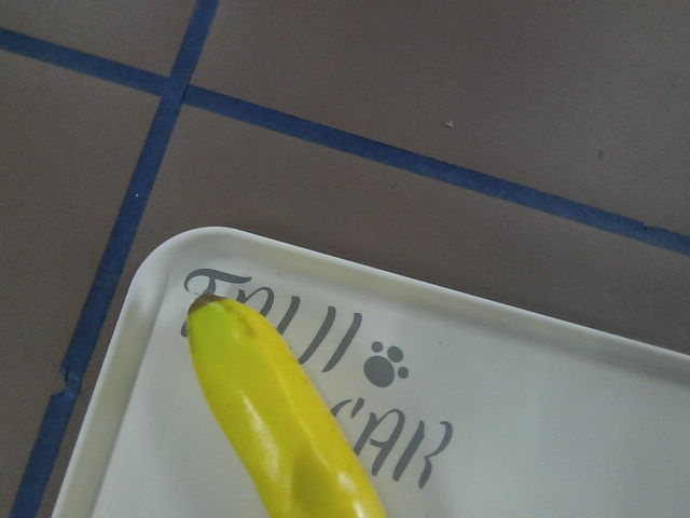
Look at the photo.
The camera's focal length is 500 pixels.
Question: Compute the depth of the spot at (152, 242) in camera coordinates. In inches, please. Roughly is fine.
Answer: 9 inches from the camera.

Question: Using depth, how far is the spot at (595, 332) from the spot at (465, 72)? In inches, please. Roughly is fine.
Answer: 5 inches

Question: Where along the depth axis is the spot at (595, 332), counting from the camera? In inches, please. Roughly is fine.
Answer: Depth: 9 inches.

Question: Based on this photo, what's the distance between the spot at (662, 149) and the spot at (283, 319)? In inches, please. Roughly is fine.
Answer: I get 8 inches.

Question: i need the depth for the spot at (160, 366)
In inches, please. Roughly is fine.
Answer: It's 8 inches away.

